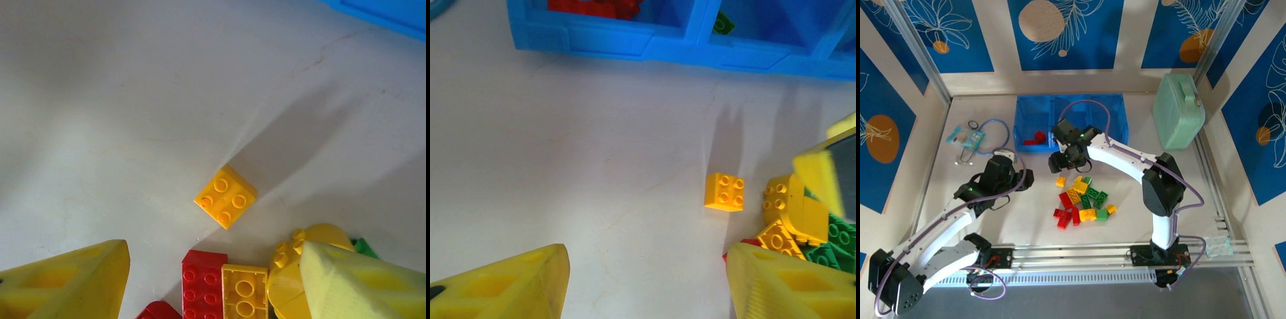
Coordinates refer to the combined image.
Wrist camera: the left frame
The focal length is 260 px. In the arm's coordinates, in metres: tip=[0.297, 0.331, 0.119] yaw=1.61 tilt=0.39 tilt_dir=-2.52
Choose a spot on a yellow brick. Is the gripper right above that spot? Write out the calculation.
Yellow brick: pixel (244, 292)
Spot straight below the gripper: (242, 193)
Gap right in the image: about 0.003 m
Gap up in the image: about -0.073 m
Image right, in the arm's axes = (cos(yaw), sin(yaw)) = (cos(1.61), sin(1.61)) = (-0.039, 0.999)
Image up, in the arm's axes = (-sin(yaw), cos(yaw)) = (-0.999, -0.039)
Move = gap right * image right + gap up * image up = 0.003 * (-0.039, 0.999) + (-0.073) * (-0.999, -0.039) = (0.073, 0.006) m
New position = tip + move = (0.297, 0.331) + (0.073, 0.006) = (0.370, 0.337) m
Distance to move = sqrt(0.073^2 + 0.006^2) = 0.073 m
Lined up (within 0.02 m)? 0.073 >= 0.02, so no
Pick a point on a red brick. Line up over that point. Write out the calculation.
Red brick: pixel (203, 282)
Spot straight below the gripper: (242, 193)
Gap right in the image: about -0.028 m
Gap up in the image: about -0.070 m
Image right, in the arm's axes = (cos(yaw), sin(yaw)) = (cos(1.61), sin(1.61)) = (-0.039, 0.999)
Image up, in the arm's axes = (-sin(yaw), cos(yaw)) = (-0.999, -0.039)
Move = gap right * image right + gap up * image up = -0.028 * (-0.039, 0.999) + (-0.070) * (-0.999, -0.039) = (0.071, -0.025) m
New position = tip + move = (0.297, 0.331) + (0.071, -0.025) = (0.368, 0.306) m
Distance to move = sqrt(0.071^2 + (-0.025)^2) = 0.075 m
Lined up before moving (within 0.02 m)? 0.075 >= 0.02, so no
